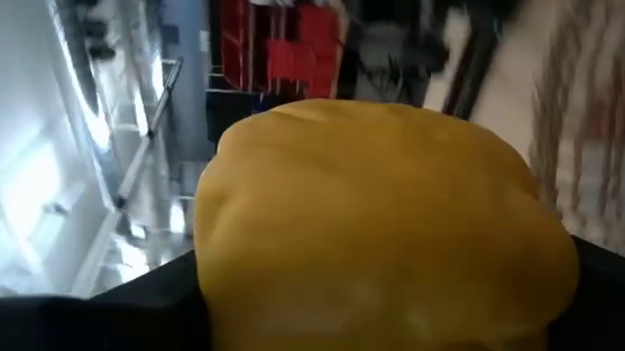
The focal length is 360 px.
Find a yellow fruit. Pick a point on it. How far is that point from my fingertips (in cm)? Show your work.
Where the fingertips would meet: pixel (395, 228), depth ≈ 11.0 cm
Yellow fruit: pixel (387, 253), depth ≈ 6.4 cm
Forward = object depth − fingertip depth = 6.4 − 11.0 = -4.6 cm
Right of the fingertips ≈ -0.6 cm
Down from the fingertips ≈ -0.3 cm
Total distance = √(forward² + right² + down²) = √((-4.6)² + (-0.6)² + (-0.3)²) = 4.6 cm
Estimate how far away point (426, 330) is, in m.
0.066
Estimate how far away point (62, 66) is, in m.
3.527
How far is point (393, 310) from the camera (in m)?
0.065
